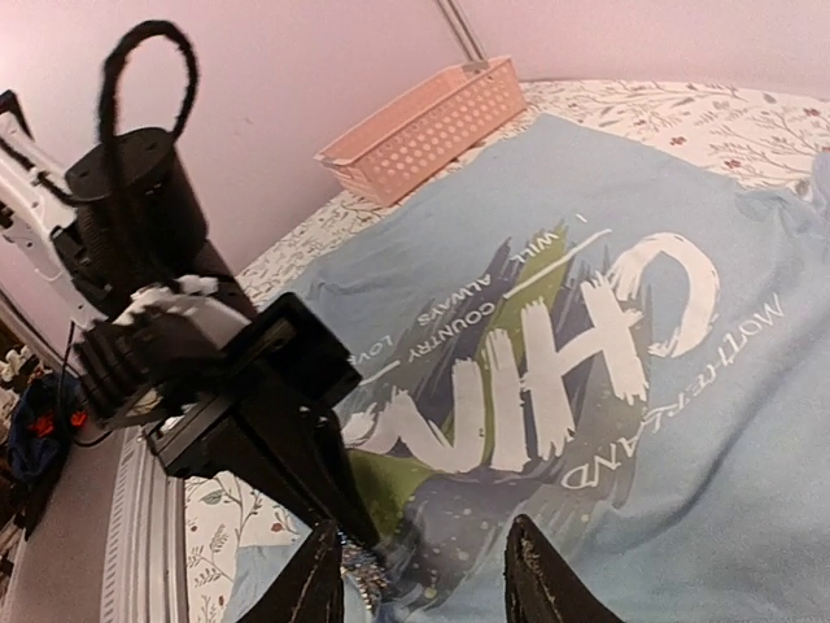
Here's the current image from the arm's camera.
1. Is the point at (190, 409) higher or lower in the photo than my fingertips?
higher
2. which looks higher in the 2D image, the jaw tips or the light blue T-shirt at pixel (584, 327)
the light blue T-shirt at pixel (584, 327)
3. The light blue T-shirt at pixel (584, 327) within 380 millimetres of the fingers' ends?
yes
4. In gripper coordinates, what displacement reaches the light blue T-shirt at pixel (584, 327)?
right by 101 millimetres, then down by 33 millimetres, then forward by 166 millimetres
